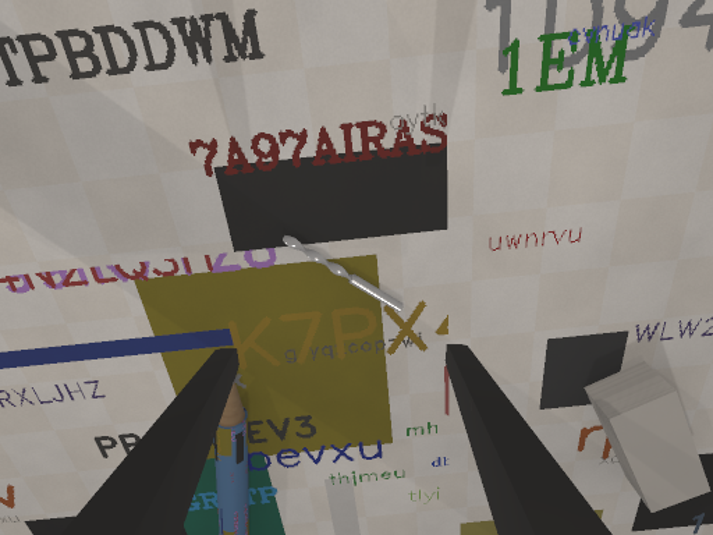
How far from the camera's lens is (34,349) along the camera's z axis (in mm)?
166

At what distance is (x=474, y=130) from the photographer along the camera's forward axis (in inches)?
5.37

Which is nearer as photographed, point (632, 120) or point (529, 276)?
point (632, 120)

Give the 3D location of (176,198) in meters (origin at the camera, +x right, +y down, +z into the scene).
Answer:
(-0.063, -0.024, 0.143)

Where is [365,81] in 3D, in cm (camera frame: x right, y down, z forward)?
(0.3, -5.9, 12.9)

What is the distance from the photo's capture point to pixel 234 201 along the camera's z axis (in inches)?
5.66

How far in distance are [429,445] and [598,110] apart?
6.18 inches

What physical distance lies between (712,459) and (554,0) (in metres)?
0.23

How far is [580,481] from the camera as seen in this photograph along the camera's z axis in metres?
0.21

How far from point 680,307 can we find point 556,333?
0.05 m

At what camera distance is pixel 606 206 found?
5.87 inches

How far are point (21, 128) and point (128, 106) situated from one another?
36mm

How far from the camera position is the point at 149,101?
12.9cm

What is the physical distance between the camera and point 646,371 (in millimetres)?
175

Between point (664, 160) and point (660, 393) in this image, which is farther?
point (660, 393)

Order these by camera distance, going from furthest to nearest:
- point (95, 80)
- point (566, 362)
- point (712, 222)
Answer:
point (566, 362)
point (712, 222)
point (95, 80)

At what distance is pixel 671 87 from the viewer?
0.13 metres
